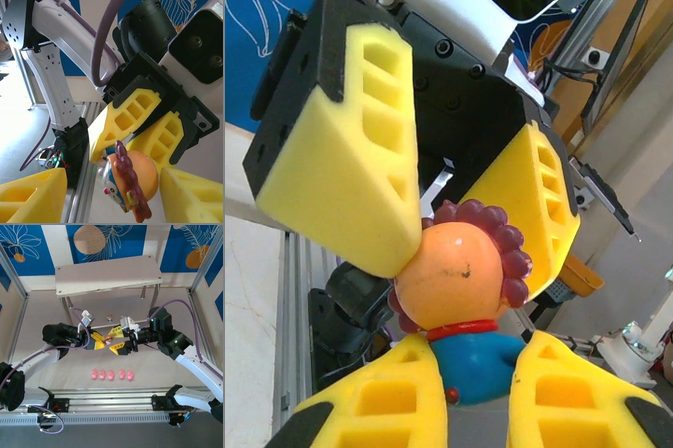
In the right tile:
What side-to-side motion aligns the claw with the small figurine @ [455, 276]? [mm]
5 mm to the left
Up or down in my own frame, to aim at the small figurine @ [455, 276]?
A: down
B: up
B
